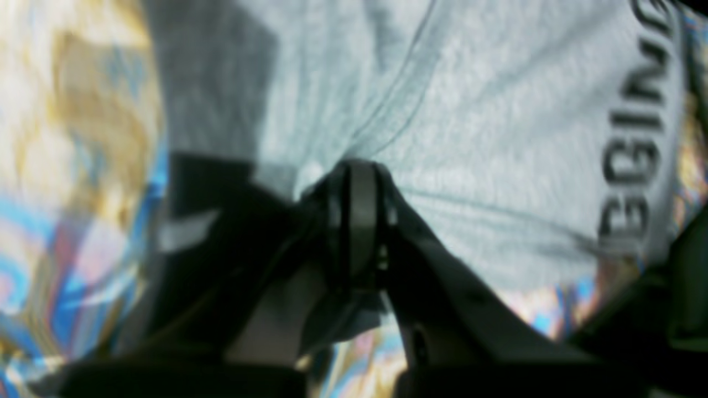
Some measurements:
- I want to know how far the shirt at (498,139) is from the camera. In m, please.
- Approx. 0.152 m.
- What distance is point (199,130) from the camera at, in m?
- Approx. 0.100 m.
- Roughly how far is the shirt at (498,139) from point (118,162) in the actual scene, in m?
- Approx. 0.158 m.
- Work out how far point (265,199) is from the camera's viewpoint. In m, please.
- Approx. 0.112 m.
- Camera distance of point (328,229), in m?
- Approx. 0.093 m.
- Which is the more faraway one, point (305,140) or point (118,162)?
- Point (305,140).
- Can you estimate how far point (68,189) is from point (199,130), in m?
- Approx. 0.040 m.
